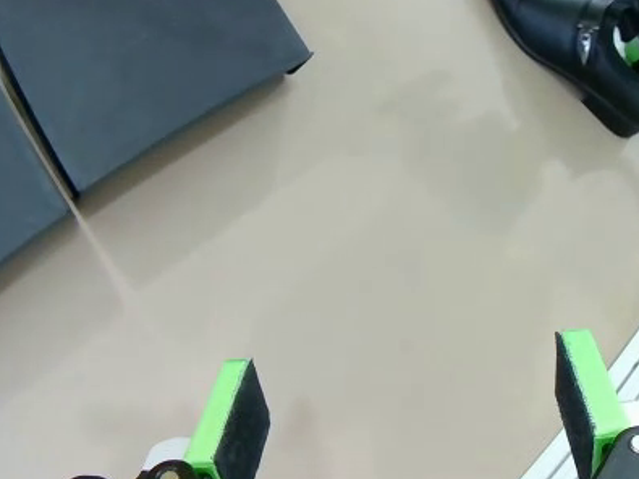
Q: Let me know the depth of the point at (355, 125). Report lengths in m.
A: ~0.520 m.
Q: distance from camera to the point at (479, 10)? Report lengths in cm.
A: ~59.9 cm.
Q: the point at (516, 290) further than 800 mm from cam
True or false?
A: False.
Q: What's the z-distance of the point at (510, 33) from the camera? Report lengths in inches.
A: ~23.5 in.
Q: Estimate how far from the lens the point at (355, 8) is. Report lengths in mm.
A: ~560 mm.
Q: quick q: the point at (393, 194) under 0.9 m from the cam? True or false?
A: True.
